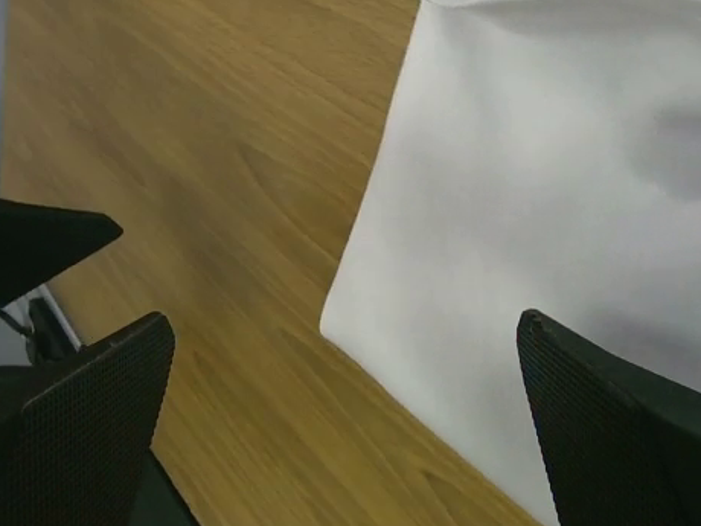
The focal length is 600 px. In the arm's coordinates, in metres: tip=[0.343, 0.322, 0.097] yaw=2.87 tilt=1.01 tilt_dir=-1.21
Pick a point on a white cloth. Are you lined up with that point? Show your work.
White cloth: at (613, 156)
Going straight down, the gripper lands at: (468, 289)
Gap right in the image ≈ 0.041 m
Gap up in the image ≈ 0.040 m
Image right, in the arm's axes = (cos(yaw), sin(yaw)) = (cos(2.87), sin(2.87)) = (-0.963, 0.268)
Image up, in the arm's axes = (-sin(yaw), cos(yaw)) = (-0.268, -0.963)
Move = gap right × image right + gap up × image up = 0.041 × (-0.963, 0.268) + 0.040 × (-0.268, -0.963) = (-0.050, -0.028) m
Goal = tip + move = (0.343, 0.322) + (-0.050, -0.028) = (0.293, 0.294) m
Length of the move = √((-0.050)² + (-0.028)²) = 0.057 m
Lined up (within 0.02 m)? 0.057 ≥ 0.02, so no
